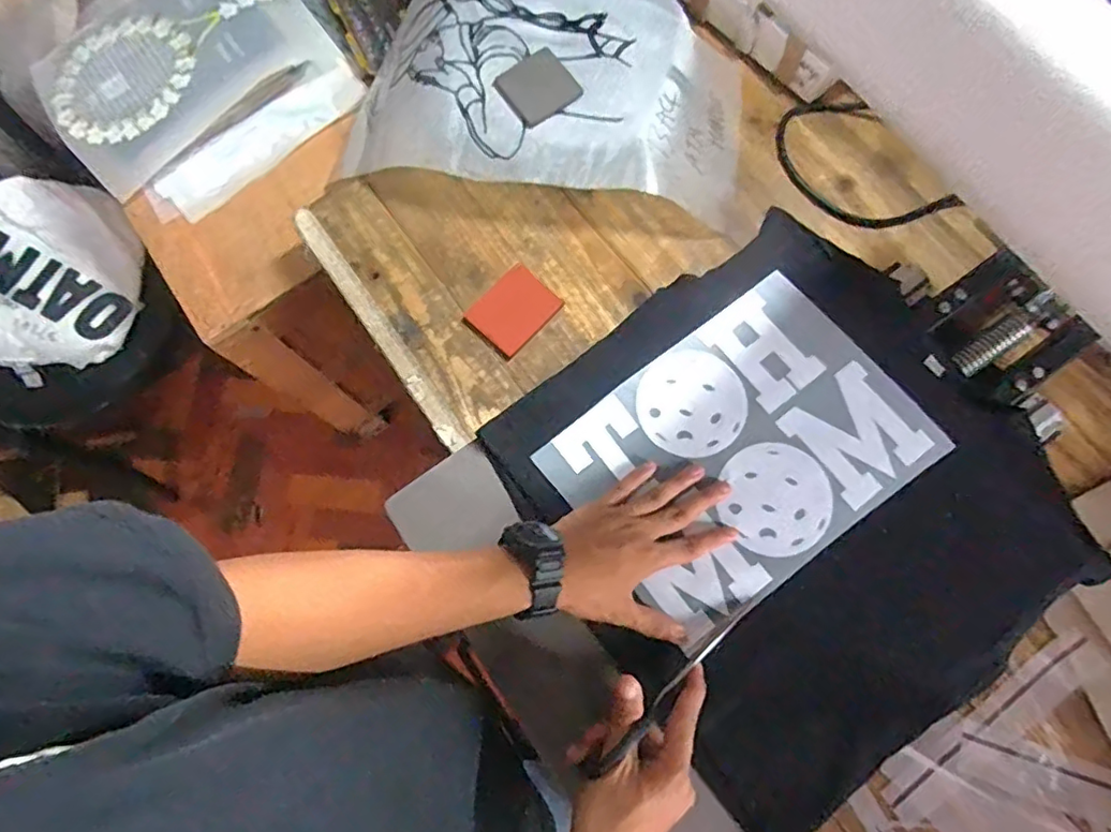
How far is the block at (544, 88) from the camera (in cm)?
71.5
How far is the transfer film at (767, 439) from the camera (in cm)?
53.5
